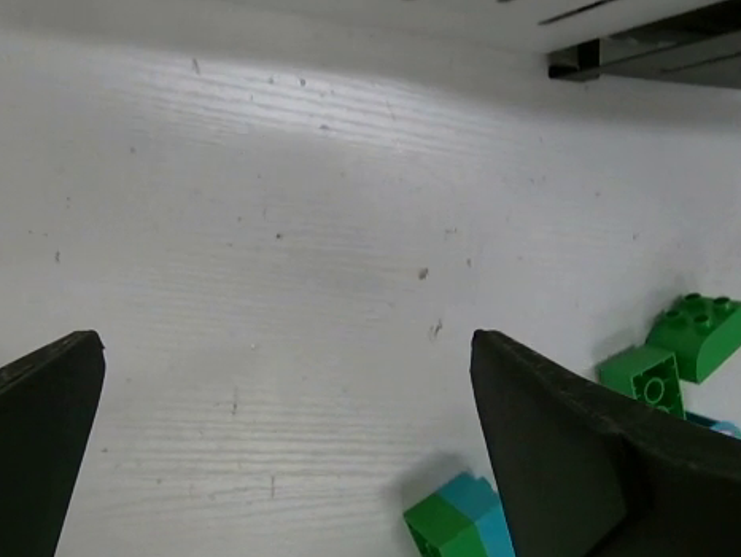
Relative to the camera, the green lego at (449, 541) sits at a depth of 265 mm.
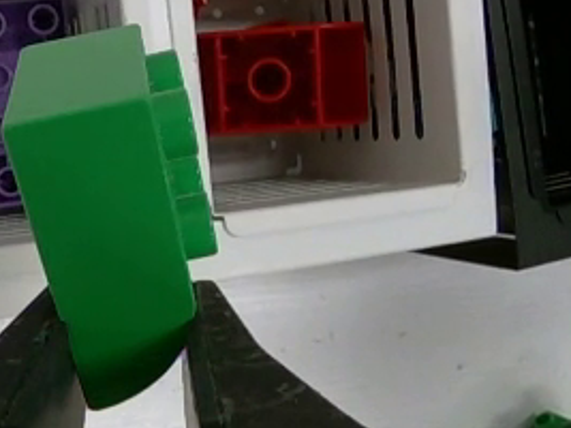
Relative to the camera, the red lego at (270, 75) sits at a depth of 261 mm.
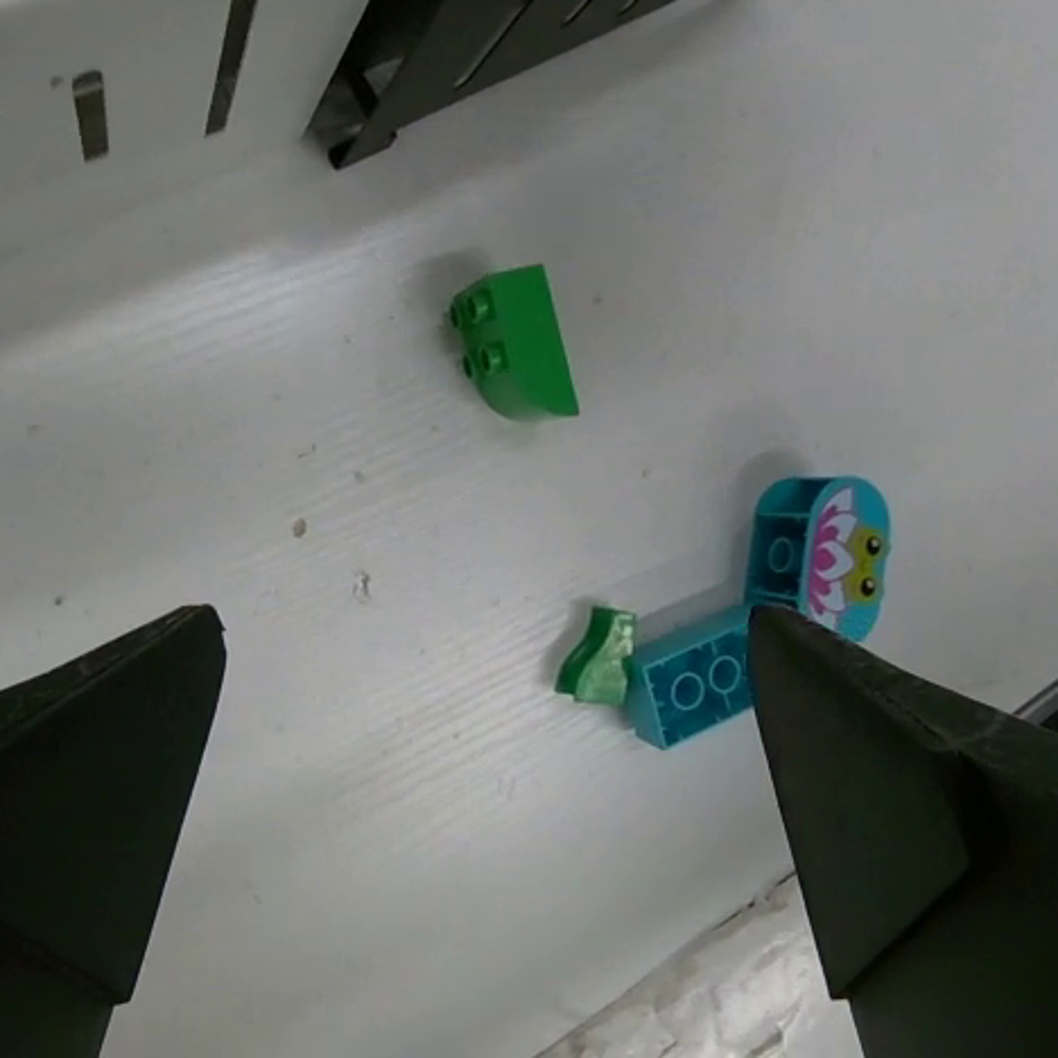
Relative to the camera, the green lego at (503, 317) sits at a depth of 265 mm.
